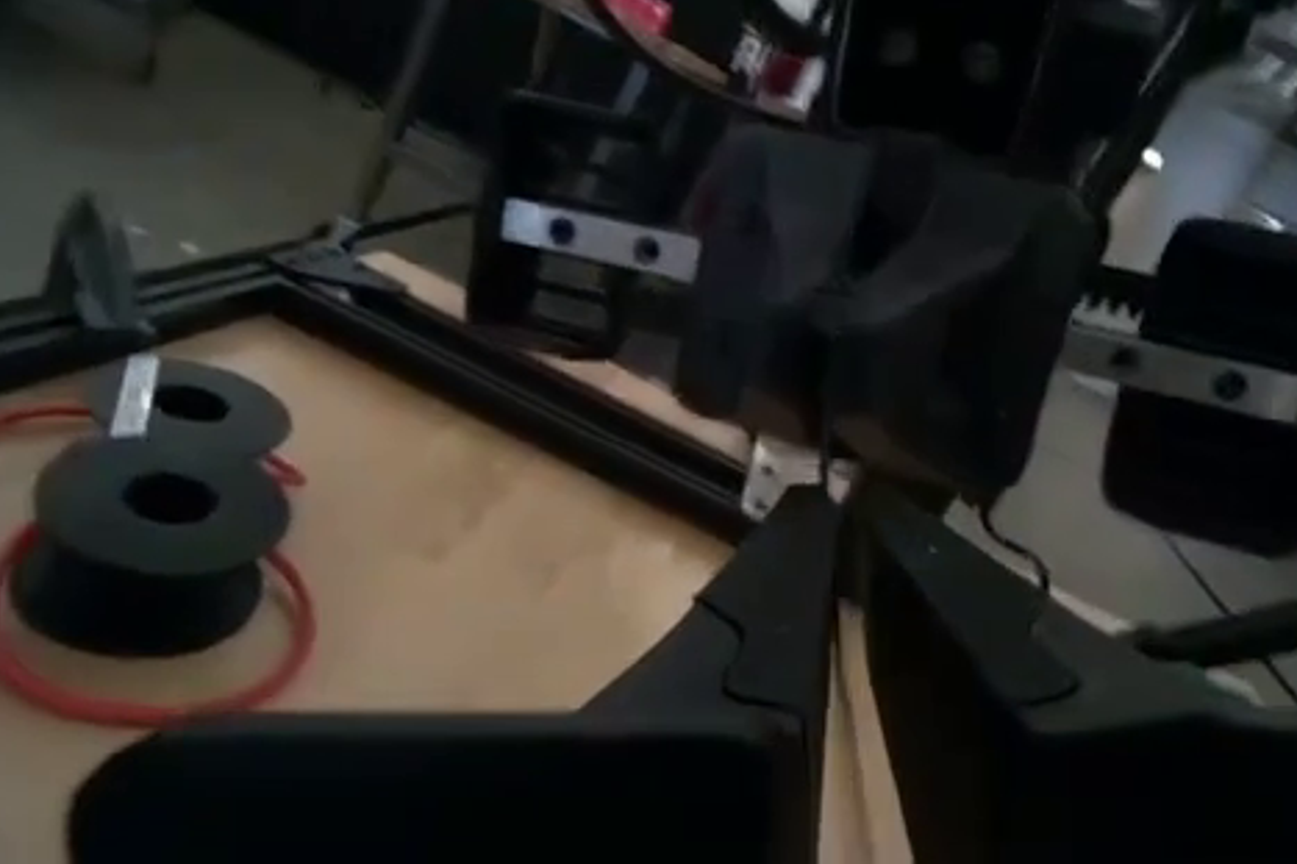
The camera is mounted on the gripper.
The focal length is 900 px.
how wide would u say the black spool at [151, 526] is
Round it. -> About 7 centimeters.
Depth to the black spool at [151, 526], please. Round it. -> About 26 centimeters.
